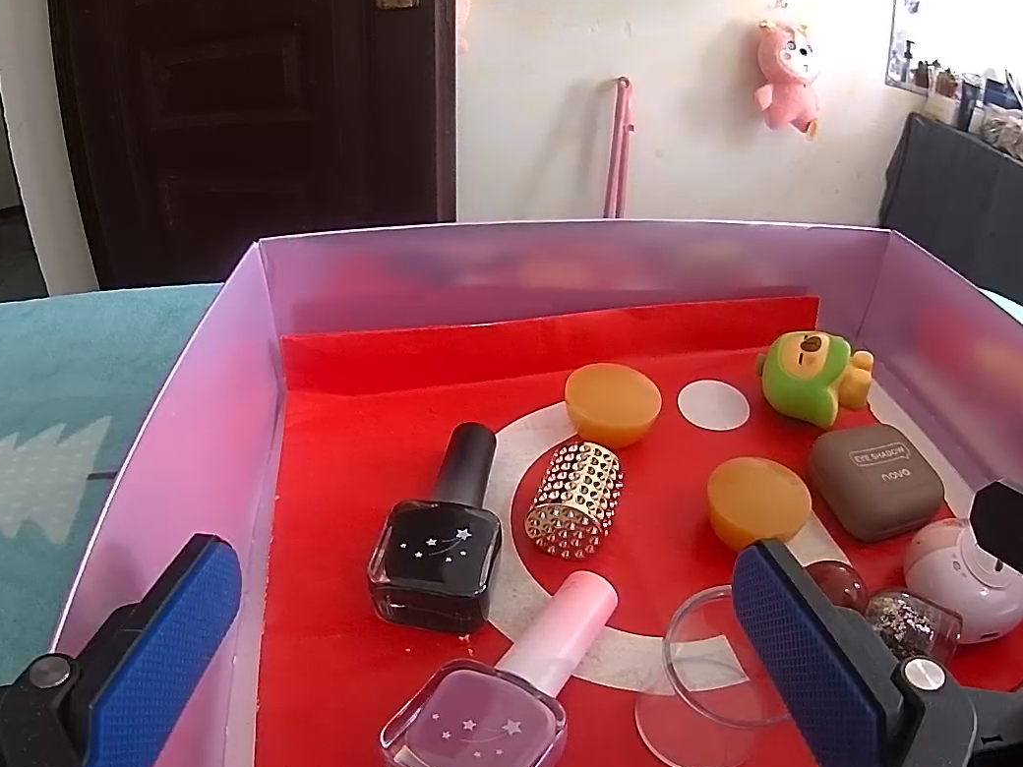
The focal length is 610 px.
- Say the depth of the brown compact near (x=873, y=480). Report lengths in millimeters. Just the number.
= 181
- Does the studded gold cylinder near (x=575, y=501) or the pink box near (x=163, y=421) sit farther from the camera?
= studded gold cylinder
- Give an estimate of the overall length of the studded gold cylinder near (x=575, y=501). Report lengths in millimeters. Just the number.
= 38
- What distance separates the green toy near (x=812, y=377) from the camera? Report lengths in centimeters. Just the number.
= 21.5
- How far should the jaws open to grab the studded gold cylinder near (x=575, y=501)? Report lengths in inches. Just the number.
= 1.0
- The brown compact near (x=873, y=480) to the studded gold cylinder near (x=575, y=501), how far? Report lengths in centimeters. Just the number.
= 11.2
